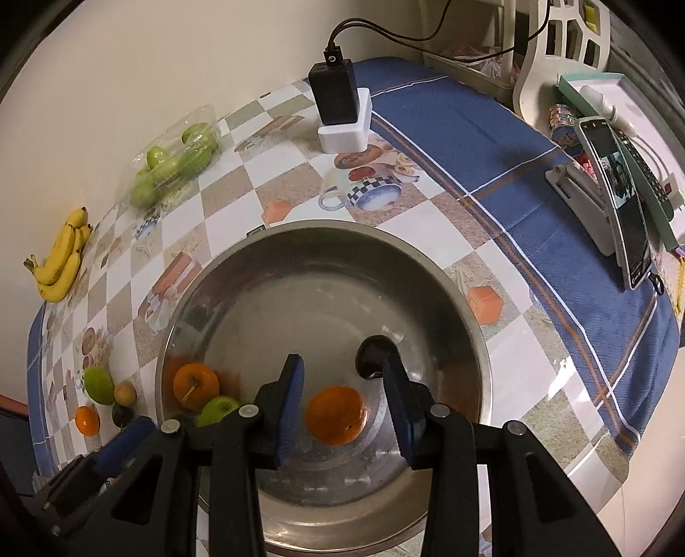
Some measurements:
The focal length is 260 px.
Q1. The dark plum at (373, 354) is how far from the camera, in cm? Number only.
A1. 15.2

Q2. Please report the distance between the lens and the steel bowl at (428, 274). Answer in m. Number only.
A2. 0.153

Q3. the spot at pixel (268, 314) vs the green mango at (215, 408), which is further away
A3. spot at pixel (268, 314)

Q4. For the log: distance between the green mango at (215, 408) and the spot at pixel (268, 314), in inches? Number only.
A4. 3.2

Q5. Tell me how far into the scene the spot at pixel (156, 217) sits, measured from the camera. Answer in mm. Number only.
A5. 285

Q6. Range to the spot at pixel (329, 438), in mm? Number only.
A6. 134

